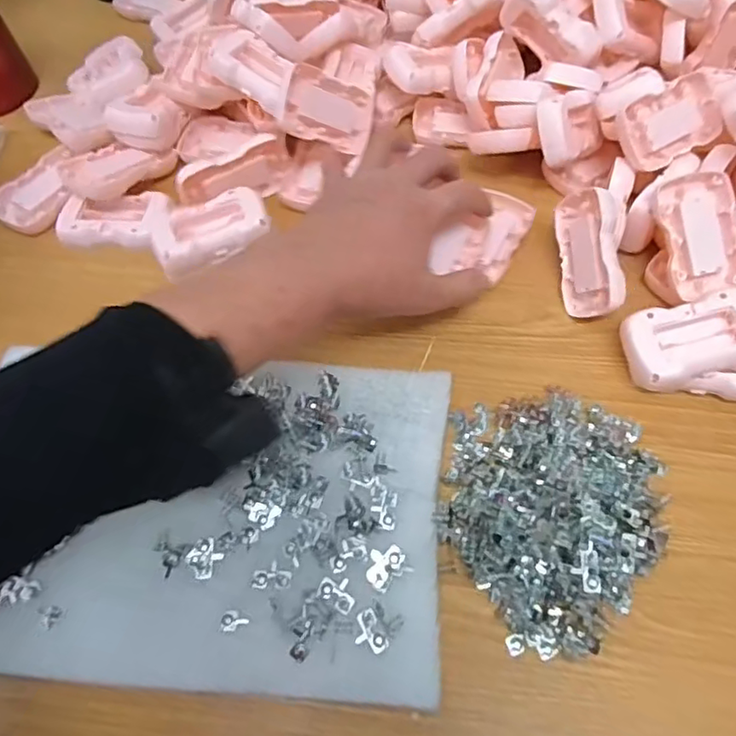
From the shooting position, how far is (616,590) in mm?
338

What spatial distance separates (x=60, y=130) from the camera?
0.529 meters

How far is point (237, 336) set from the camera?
30.5 cm

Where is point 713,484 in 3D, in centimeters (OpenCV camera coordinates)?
(22.0, 7.2, 37.7)

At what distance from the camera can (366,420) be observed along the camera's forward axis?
39.1 centimetres

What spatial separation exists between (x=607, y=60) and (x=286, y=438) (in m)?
0.433

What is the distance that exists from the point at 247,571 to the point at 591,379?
0.815 ft

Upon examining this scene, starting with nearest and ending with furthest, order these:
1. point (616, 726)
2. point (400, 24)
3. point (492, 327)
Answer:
point (616, 726), point (492, 327), point (400, 24)

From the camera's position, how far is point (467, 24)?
498mm

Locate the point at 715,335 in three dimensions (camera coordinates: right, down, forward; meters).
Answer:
(0.232, -0.022, 0.382)

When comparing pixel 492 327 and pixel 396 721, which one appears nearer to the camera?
pixel 396 721

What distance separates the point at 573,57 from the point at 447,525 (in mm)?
391

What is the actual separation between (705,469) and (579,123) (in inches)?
11.24

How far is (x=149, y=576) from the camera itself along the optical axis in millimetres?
363

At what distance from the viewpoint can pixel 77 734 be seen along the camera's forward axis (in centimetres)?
33.5

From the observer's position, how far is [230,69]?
18.02 inches

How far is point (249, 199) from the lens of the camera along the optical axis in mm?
464

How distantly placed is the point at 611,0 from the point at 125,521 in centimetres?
52.3

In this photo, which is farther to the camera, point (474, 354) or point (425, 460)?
point (474, 354)

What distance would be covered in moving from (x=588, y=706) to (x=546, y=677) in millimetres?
24

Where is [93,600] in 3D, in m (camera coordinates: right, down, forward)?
(-0.148, 0.124, 0.362)

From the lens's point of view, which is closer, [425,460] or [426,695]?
[426,695]

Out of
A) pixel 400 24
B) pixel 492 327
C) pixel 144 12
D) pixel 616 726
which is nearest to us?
pixel 616 726
